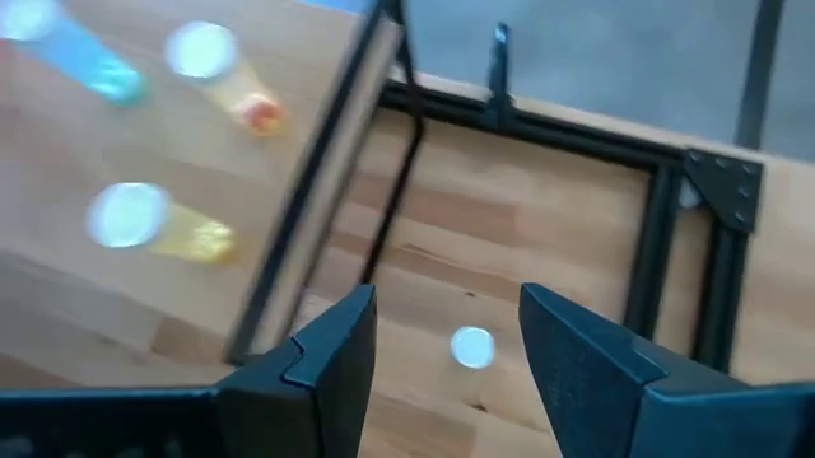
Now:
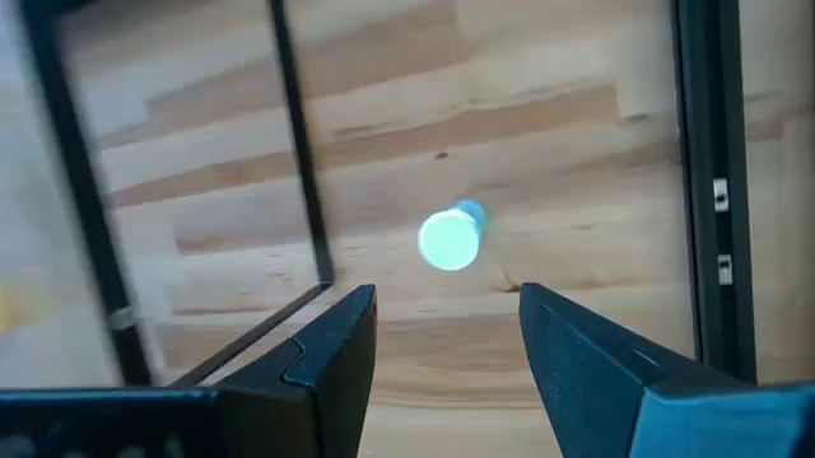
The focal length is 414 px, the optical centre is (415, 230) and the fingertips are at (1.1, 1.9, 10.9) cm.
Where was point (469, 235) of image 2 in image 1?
[490, 348]
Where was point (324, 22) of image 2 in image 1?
[434, 179]
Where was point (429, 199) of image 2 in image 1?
[450, 317]
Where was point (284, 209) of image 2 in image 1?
[342, 276]
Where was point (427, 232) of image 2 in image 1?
[460, 333]
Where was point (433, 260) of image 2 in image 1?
[459, 354]
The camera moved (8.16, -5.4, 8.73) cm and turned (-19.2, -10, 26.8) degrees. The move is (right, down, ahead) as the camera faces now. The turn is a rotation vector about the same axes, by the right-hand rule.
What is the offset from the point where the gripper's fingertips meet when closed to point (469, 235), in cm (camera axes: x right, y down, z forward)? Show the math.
Match in image 1: (490, 348)
Lens distortion: small
Corrected for the turn = (490, 348) rotated by (19.2, 10, -26.8) degrees = (578, 148)
Shift in x = 578 − 469 = 109 px
Pixels from centre = 578 − 415 = 163 px
Depth = (focal length × move right − pixels from centre × move ahead) / shift = (414 × 8.16 − 163 × 8.73) / 109 = (3378.24 − 1422.99) / 109 = 1955.25 / 109 = 17.9 cm
Right of the camera = (x − centre x) × depth / focal length = (469 − 415) × 17.9 / 414 = 2.3 cm
Down from the camera = (y − centre y) × depth / focal length = (235 − 230) × 17.9 / 414 = 0.2 cm
Offset = (right, down, depth) − fingertips = (2.3, 0.2, 17.9) − (1.1, 1.9, 10.9) = (1.2, -1.7, 7.0) cm
Would closing now pinch that exact spot? no
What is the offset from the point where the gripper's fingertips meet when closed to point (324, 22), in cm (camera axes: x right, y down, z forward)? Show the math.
Match in image 1: (434, 179)
Lens distortion: small
Corrected for the turn = (434, 179) rotated by (19.2, 10, -26.8) degrees = (448, 7)
Shift in x = 448 − 324 = 124 px
Pixels from centre = 448 − 415 = 33 px
Depth = (focal length × move right − pixels from centre × move ahead) / shift = (414 × 8.16 − 33 × 8.73) / 124 = (3378.24 − 288.09) / 124 = 3090.15 / 124 = 24.9 cm
Right of the camera ≈ -5.6 cm
Down from the camera ≈ -12.6 cm
Offset = (right, down, depth) − fingertips = (-5.6, -12.6, 24.9) − (1.1, 1.9, 10.9) = (-6.7, -14.5, 14.0) cm
Would closing now pinch that exact spot? no
